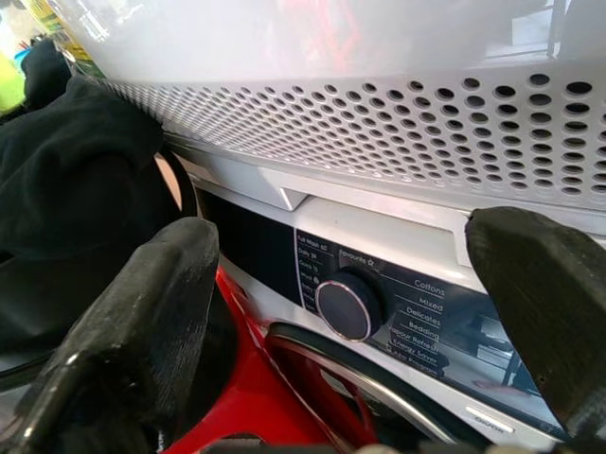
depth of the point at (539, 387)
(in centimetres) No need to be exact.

Around 8 cm.

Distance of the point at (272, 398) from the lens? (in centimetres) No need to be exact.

Around 44 cm.

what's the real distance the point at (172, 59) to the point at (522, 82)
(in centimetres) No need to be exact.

Around 14 cm.

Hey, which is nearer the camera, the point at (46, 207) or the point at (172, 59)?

The point at (172, 59).

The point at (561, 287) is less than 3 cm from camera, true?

Nope.

